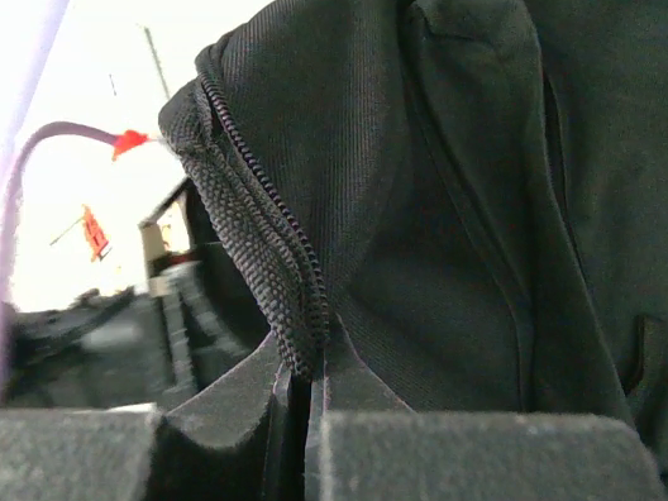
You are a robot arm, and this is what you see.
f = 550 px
Estimate the camera's range to point (184, 41). (in m) Number only.
0.549
Estimate the camera's range to point (286, 324). (in m) Number only.
0.108
Estimate the camera's range to point (576, 318). (in m) Number only.
0.248
